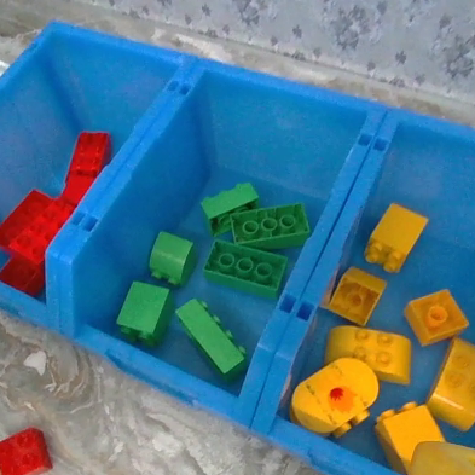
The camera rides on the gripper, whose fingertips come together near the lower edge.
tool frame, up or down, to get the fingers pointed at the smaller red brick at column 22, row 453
down
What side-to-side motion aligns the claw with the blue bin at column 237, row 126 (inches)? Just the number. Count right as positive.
+1.3
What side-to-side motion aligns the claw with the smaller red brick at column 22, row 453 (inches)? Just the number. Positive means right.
-5.2
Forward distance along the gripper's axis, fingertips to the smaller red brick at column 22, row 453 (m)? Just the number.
0.196
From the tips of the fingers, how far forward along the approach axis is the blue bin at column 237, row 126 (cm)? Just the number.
35.5
